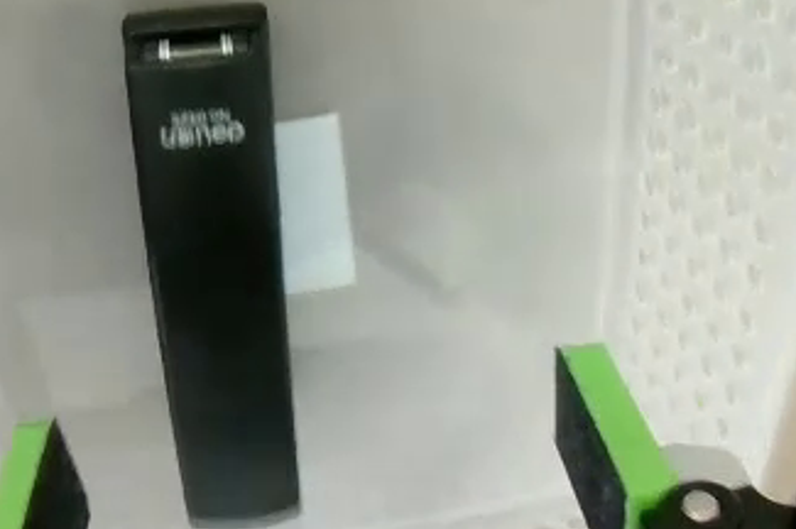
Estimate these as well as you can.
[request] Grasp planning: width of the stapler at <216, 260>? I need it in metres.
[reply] My estimate is 0.027 m.
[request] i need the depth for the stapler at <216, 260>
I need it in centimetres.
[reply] About 17.8 cm from the camera.
